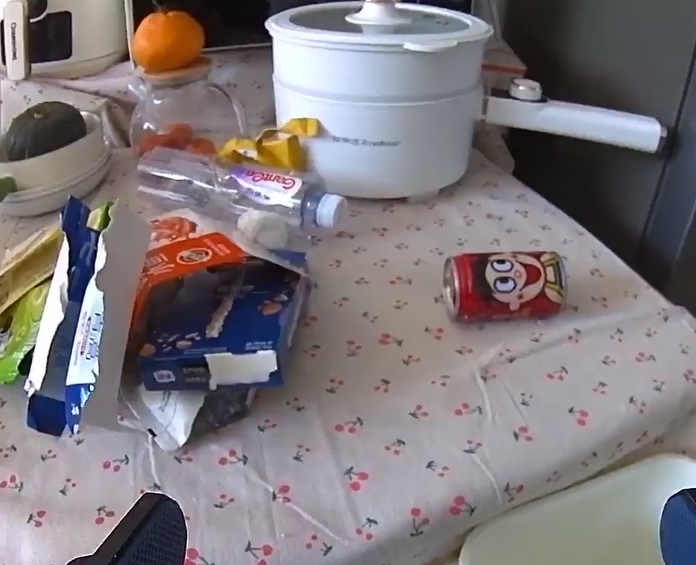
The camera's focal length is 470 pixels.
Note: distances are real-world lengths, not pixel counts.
the spot at (133, 308) to the spot at (426, 432) straight line	186 mm
the spot at (133, 308) z-depth	288 mm
camera proximity the spot at (309, 103) vs the spot at (405, 492)	The spot at (405, 492)
further back: the spot at (426, 432) or the spot at (257, 75)	The spot at (257, 75)
depth at the spot at (297, 237)	479 mm
distance camera to the spot at (549, 401)	310 mm
